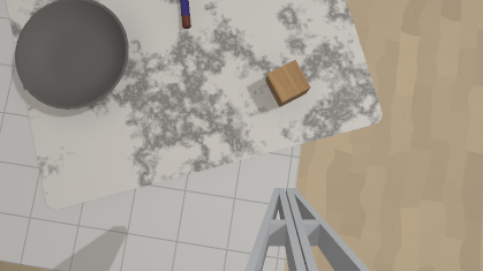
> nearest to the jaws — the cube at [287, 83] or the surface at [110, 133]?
the cube at [287, 83]
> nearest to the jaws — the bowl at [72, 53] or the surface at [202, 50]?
the surface at [202, 50]
